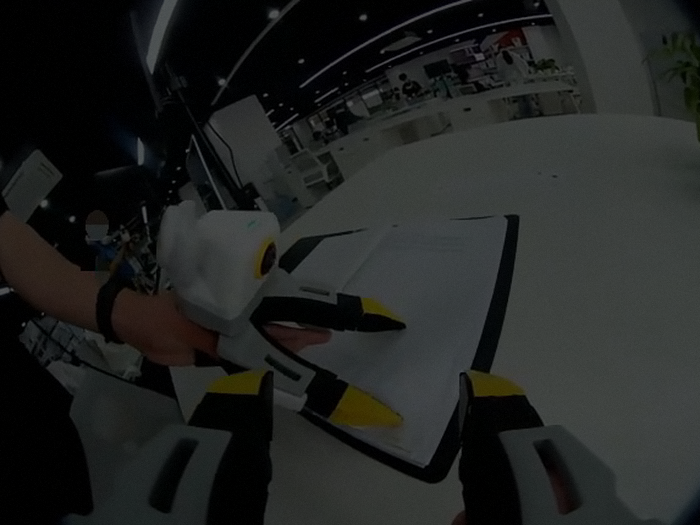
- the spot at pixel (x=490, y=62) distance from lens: 120.1 in
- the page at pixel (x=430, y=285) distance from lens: 10.3 in
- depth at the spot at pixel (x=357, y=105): 196.9 in
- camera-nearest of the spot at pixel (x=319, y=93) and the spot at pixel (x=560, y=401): The spot at pixel (x=560, y=401)
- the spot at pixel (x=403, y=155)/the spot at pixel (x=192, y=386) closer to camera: The spot at pixel (x=192, y=386)
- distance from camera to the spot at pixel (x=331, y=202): 30.9 in
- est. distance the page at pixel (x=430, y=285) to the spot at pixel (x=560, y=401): 6.9 in
